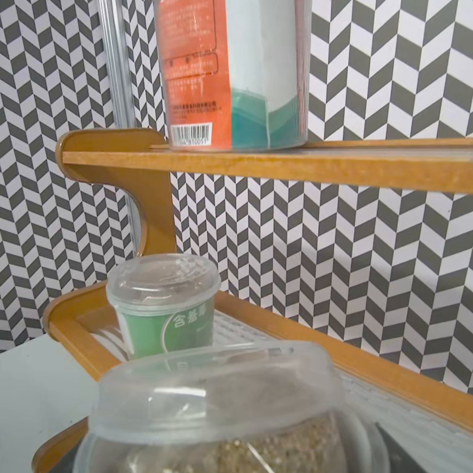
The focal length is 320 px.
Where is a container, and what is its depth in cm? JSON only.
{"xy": [163, 288], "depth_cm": 21.6}
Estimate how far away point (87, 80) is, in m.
0.62
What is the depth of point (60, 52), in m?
0.58
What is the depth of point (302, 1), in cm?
15.3
